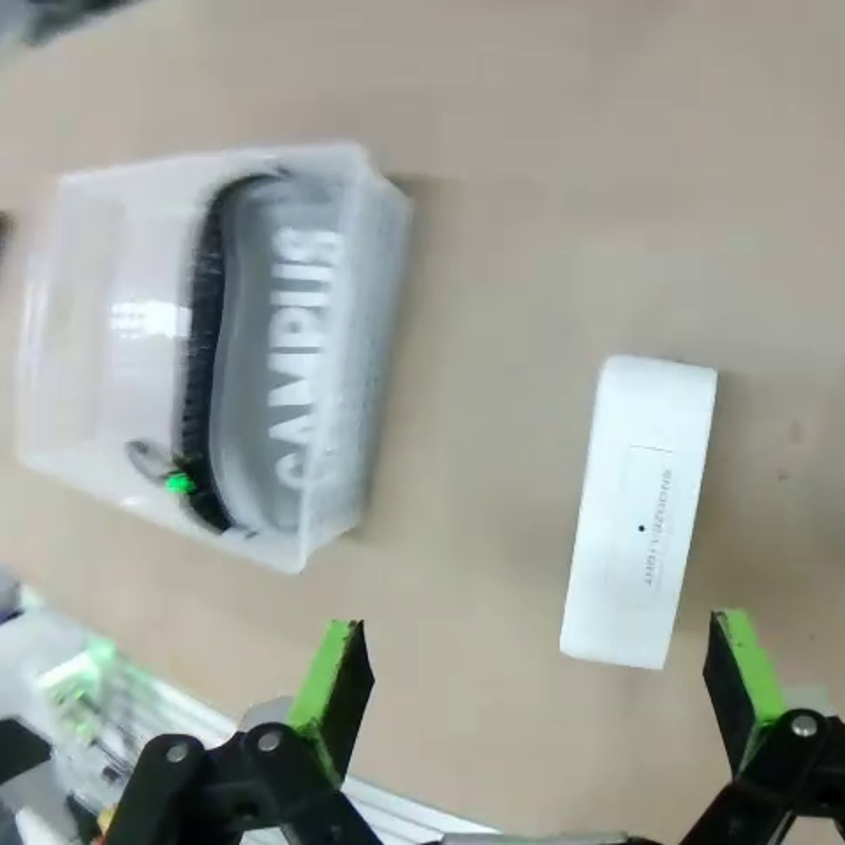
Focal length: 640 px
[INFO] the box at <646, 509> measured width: 4.7 centimeters.
